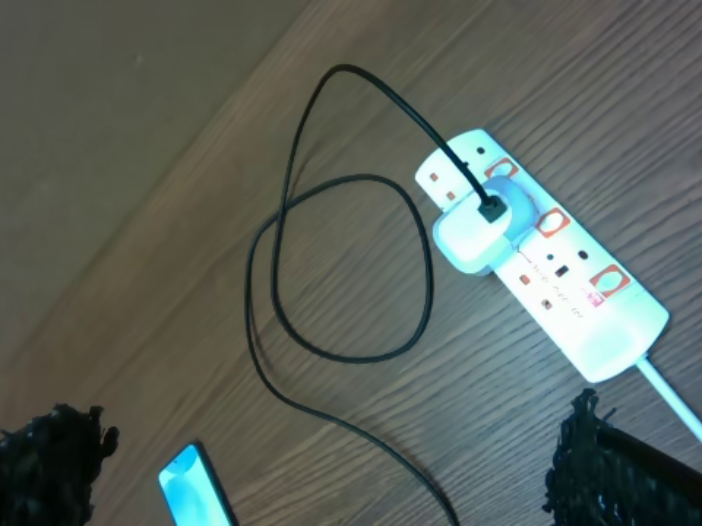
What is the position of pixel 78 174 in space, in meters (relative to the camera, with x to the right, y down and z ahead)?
(-0.319, -0.103, 0.538)

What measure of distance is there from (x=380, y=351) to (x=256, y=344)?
14.3 centimetres

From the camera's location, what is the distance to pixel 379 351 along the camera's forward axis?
419mm

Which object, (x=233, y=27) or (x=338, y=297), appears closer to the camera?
(x=338, y=297)

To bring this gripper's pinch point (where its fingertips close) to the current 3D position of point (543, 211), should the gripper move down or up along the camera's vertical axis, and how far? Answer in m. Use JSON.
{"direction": "up", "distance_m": 0.072}

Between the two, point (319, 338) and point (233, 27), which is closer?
point (319, 338)

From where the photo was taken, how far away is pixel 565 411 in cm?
34.2

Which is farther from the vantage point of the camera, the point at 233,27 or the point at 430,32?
the point at 233,27

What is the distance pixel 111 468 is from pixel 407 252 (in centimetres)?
46.6

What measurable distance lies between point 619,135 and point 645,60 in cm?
5.6

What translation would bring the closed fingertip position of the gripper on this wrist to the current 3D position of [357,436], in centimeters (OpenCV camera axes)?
(1.0, 11.8, 32.4)

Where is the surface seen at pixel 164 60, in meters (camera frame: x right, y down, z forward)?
(-0.195, -0.211, 0.485)

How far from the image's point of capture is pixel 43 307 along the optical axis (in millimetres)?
683

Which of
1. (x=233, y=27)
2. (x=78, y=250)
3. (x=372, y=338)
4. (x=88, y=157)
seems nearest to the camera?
(x=372, y=338)

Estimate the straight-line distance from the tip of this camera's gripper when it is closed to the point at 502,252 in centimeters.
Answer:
26.5

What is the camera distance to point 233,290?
0.514 m

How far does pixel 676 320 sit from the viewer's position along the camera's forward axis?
31.7cm

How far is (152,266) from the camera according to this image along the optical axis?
1.928ft

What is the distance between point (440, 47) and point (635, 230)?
0.744ft

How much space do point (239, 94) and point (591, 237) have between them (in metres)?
0.410

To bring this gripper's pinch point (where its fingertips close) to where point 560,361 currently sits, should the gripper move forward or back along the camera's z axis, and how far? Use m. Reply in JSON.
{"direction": "forward", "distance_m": 0.253}

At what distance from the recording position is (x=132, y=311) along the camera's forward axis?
59.6 cm

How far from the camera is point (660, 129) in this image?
33.5cm

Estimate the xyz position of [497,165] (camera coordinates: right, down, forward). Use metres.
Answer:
(0.112, -0.074, 0.365)

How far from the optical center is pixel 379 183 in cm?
44.1

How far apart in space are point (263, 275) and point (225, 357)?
0.100 m

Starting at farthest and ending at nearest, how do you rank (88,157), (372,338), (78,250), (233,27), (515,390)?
(78,250) > (88,157) > (233,27) > (372,338) > (515,390)
